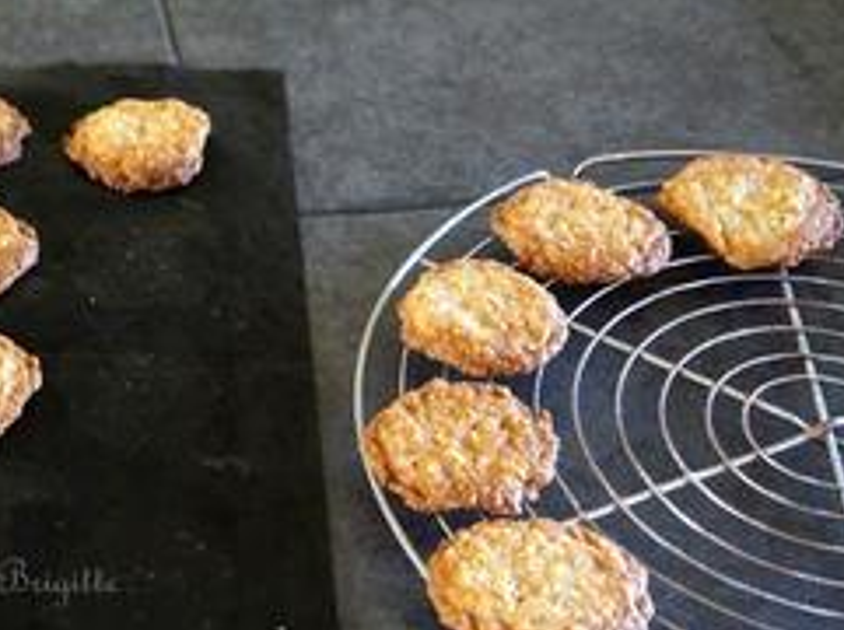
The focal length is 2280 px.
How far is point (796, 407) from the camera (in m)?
0.79
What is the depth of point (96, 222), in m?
0.85
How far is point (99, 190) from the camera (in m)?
0.86
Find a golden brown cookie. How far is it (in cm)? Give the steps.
Position in the image: (541, 593)
Endpoints: (432, 575), (649, 614)
Span in the image = sqrt((649 - 432)**2 + (614 - 575)**2) = 220 px
Real span ~ 6.9 cm
Depth = focal length * real span / span in the image = 2280 * 6.9 / 220 = 71.5 cm
